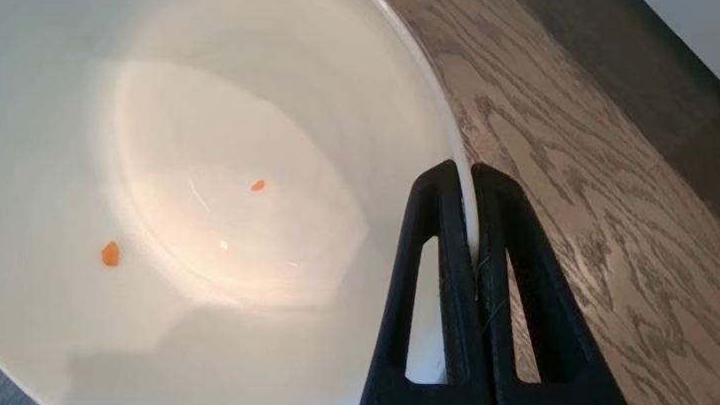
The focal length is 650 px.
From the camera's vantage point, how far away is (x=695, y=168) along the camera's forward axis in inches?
26.87

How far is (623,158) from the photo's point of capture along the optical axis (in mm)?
692

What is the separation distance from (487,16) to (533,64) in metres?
0.080

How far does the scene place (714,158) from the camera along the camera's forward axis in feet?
2.241

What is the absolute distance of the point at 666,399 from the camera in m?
0.640

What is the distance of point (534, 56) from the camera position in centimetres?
72.8

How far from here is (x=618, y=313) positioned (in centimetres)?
66.0

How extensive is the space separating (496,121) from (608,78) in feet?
0.457

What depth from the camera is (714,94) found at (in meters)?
0.696

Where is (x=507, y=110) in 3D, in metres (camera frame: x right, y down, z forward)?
(0.168, -0.105, 0.717)

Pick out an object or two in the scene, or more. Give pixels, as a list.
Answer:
- dish (153, 164)

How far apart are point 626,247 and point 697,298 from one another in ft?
0.300

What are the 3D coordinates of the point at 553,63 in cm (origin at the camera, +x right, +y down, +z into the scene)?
(22.4, -16.1, 72.4)

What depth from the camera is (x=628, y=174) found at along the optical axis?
0.688 m
